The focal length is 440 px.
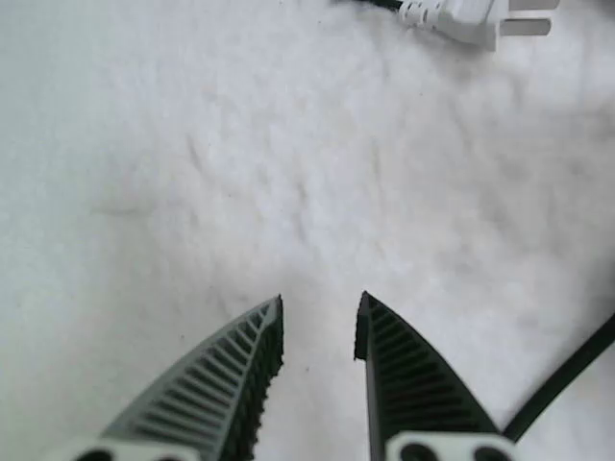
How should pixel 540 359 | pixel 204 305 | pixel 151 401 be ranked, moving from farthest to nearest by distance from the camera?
1. pixel 204 305
2. pixel 540 359
3. pixel 151 401

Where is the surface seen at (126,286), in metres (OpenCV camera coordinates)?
(-0.067, 0.024, 0.171)

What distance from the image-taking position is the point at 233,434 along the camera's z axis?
81 millimetres

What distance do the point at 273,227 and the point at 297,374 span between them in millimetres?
52

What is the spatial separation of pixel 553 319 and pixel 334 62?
110mm

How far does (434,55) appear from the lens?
146 mm

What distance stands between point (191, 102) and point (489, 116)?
0.11 m

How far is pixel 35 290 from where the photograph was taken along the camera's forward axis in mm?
182

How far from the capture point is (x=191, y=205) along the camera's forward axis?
16.6 centimetres

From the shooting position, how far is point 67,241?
0.18 m

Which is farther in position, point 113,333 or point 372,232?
point 113,333

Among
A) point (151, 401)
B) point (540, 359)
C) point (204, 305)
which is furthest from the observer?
point (204, 305)

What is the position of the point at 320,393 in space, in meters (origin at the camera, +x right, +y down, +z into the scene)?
(0.008, 0.058, 0.151)

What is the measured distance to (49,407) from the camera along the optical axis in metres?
0.18

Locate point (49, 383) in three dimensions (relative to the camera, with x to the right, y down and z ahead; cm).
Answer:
(-10.1, 6.4, 17.8)

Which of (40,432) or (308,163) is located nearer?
(308,163)

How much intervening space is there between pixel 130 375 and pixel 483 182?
0.15 m

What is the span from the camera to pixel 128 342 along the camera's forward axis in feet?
0.56

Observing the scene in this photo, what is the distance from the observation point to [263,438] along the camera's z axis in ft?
0.51

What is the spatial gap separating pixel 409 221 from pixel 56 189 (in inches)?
5.62

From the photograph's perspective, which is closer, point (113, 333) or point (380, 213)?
point (380, 213)

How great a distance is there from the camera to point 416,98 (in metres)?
0.15

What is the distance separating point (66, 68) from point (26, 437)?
0.505ft
